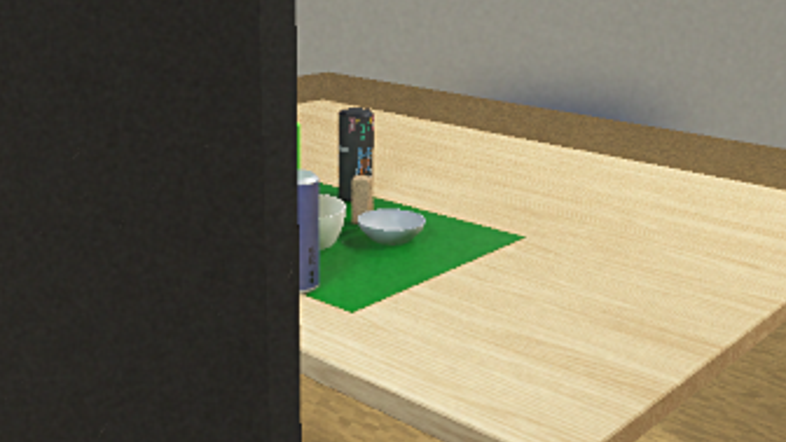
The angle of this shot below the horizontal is 18 deg.
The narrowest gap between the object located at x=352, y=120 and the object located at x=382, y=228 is 11.8 centimeters.
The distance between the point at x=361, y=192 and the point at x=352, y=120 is 13.0 centimeters.
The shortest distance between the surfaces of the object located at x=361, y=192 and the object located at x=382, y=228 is 1.6 centimeters.
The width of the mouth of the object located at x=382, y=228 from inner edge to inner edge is 8.8 centimeters.
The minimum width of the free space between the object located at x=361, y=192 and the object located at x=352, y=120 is 7.7 centimeters.
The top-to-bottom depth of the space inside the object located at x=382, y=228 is 2.1 centimeters.
